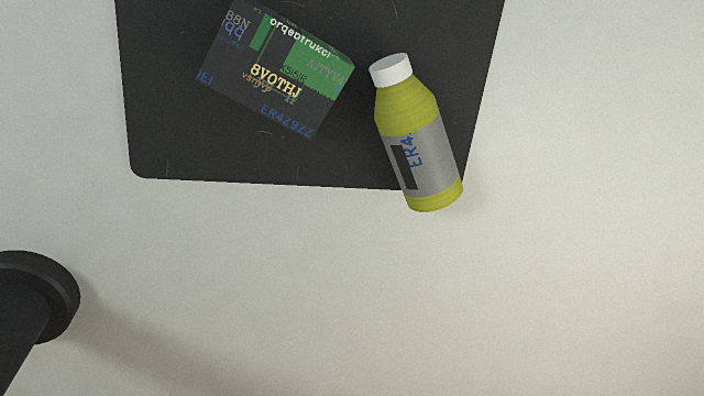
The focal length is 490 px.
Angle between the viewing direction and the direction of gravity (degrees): 28
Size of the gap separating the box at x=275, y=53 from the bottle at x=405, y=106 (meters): 0.013
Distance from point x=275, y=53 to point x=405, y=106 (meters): 0.099
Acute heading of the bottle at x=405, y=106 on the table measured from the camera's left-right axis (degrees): 68
